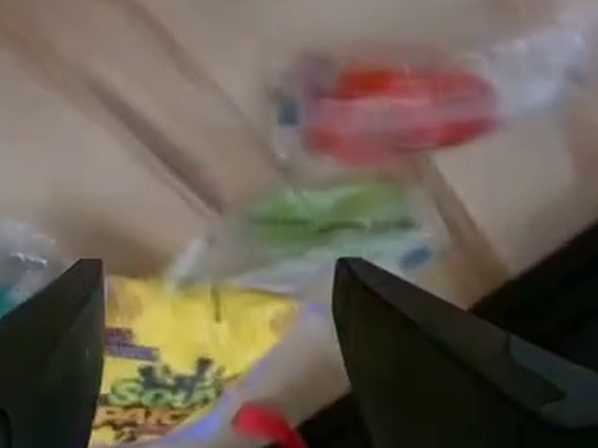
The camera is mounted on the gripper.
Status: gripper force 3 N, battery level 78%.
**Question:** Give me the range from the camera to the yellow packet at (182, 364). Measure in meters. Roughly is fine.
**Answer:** 0.16 m

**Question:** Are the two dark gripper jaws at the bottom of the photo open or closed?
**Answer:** The gripper jaws are open, with a clear gap between them.

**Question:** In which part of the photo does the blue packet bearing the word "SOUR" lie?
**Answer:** The packet bearing the word "SOUR" is yellow rather than blue, and it lies in the lower left of the photo.

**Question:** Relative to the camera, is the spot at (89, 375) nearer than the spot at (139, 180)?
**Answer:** yes

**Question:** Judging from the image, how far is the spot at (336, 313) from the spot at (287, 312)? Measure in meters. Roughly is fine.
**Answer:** 0.06 m

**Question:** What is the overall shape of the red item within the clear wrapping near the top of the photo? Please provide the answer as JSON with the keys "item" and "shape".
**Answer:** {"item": "red item in clear wrapping", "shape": "elongated oval"}

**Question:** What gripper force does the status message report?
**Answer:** The status message reports a gripper force of 3 N.

